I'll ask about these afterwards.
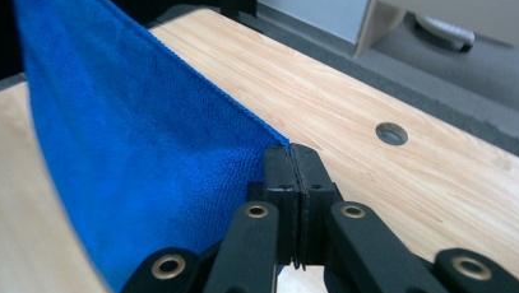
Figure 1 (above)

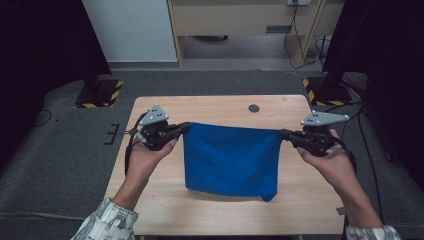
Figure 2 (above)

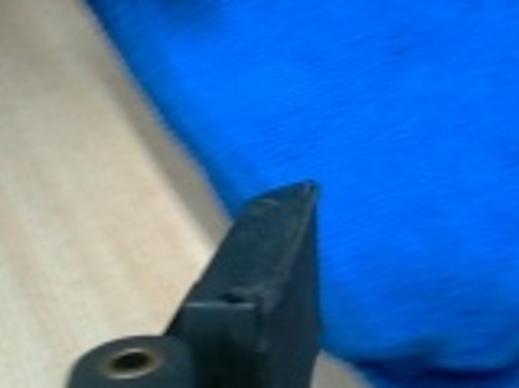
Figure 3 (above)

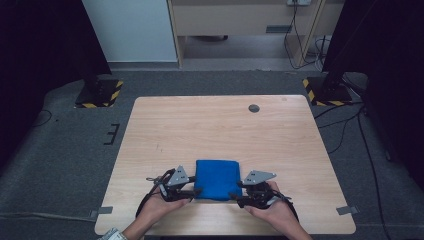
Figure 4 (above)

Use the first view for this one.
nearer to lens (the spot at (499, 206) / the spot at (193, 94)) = The spot at (193, 94).
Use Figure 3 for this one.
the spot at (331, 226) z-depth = 6.1 in.
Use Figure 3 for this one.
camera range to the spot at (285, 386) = 3.0 in.
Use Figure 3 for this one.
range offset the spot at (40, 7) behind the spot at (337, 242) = 3.3 in.
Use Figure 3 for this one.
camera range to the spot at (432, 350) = 5.2 in.
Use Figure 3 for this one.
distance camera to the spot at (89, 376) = 2.7 in.
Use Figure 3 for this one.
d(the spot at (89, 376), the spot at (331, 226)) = 3.6 in.
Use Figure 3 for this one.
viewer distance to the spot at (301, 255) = 3.3 in.
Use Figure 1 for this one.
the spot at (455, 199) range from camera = 14.1 in.
